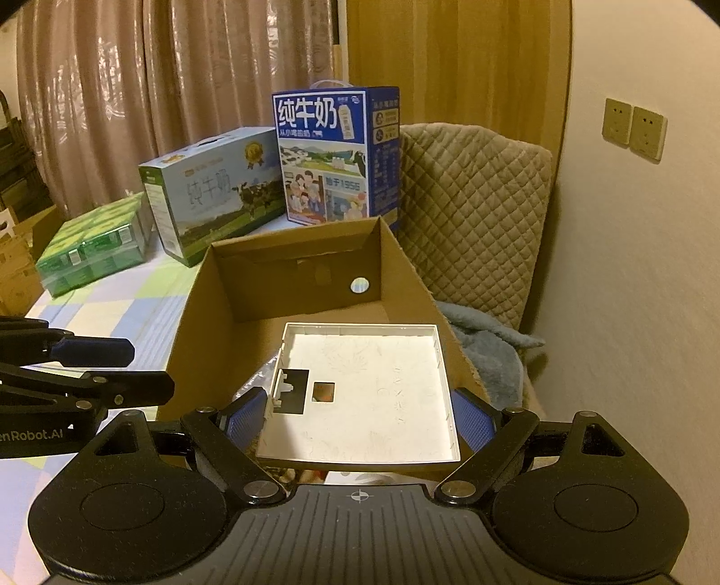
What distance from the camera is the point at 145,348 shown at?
424 mm

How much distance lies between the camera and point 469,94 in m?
0.568

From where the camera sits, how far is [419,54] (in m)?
0.514

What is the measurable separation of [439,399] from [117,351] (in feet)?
0.638

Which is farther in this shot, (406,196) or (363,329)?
(406,196)

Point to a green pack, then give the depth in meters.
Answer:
[95, 243], 0.526 meters

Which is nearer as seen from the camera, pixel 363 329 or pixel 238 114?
pixel 363 329

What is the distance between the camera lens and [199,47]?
102.8cm

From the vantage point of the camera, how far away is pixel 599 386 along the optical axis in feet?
1.944

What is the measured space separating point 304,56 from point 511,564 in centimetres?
161.1

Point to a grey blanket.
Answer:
[486,342]

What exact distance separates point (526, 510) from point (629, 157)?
692mm

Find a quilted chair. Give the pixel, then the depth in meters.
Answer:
(473, 203), 0.663 meters

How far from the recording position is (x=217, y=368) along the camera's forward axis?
335 millimetres

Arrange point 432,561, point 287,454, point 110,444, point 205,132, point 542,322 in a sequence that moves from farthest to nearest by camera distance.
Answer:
point 205,132, point 542,322, point 287,454, point 110,444, point 432,561

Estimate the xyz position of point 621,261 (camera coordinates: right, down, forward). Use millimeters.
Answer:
(517, -99, 511)

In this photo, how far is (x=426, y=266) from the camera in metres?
0.736

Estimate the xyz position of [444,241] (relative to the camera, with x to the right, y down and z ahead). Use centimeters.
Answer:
(18.7, -15.2, 70.7)

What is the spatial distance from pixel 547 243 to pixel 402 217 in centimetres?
42.4

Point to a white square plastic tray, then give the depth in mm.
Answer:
(378, 387), 152 mm

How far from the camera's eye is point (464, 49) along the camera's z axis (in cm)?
50.4
